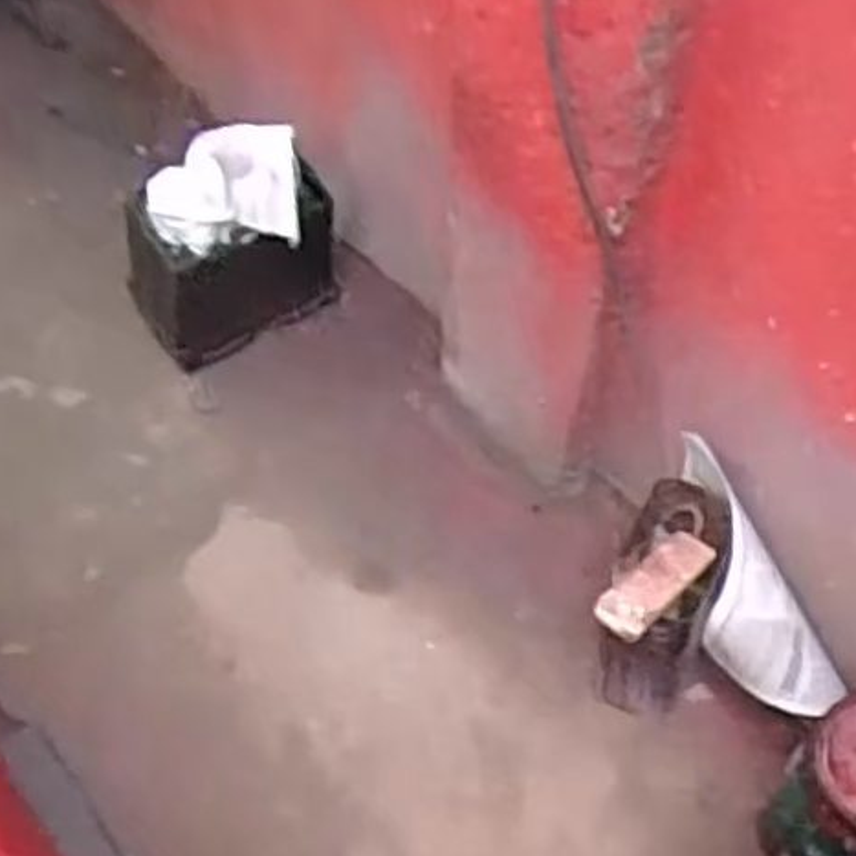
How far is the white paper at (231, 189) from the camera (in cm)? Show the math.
Edge pixels: (144, 189), (298, 189)
True span ≈ 19.3 cm
Span in pixels = 298 - 144 = 154 px
Focal length ≈ 1170 px
Depth = focal length * true span / span in pixels = 1170 * 19.3 / 154 = 146.6 cm
